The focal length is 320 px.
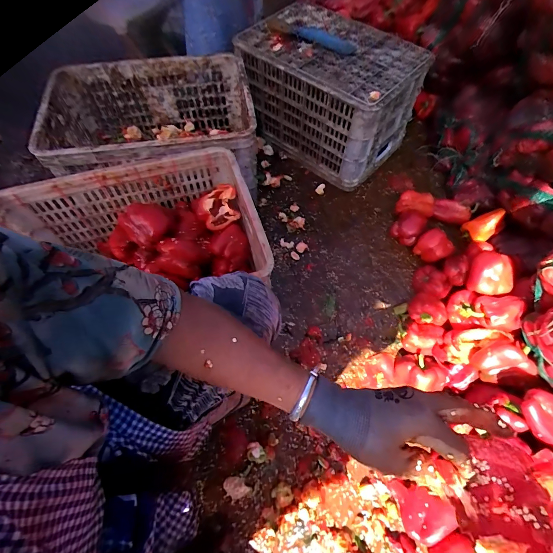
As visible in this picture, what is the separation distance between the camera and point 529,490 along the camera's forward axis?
0.863 ft

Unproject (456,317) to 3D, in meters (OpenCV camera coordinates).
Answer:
(0.430, 0.098, 0.755)

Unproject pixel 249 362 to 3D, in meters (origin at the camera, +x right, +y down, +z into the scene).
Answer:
(-0.026, 0.083, 0.306)

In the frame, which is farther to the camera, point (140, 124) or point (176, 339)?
point (140, 124)

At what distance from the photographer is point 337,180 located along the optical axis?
3.406 feet

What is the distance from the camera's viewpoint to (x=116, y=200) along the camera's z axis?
733 millimetres

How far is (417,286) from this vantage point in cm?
86.1

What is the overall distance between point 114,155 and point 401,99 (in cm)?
79.1

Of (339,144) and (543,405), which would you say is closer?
(543,405)

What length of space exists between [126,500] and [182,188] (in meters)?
0.624

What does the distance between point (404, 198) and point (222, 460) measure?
2.824 feet

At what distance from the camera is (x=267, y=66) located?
3.054ft

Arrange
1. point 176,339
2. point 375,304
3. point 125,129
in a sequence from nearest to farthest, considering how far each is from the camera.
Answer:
point 176,339
point 375,304
point 125,129

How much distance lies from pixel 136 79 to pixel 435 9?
3.326 feet

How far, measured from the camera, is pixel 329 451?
682 millimetres

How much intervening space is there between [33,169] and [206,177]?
711mm

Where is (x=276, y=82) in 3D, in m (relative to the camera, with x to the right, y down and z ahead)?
(0.001, -0.581, 0.949)

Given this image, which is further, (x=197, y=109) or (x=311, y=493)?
(x=197, y=109)

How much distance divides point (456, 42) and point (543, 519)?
4.183 ft

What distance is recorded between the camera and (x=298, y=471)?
668 millimetres

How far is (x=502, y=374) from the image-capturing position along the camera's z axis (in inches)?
26.21

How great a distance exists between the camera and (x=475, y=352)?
27.85 inches

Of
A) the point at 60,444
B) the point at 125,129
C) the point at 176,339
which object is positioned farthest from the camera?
the point at 125,129
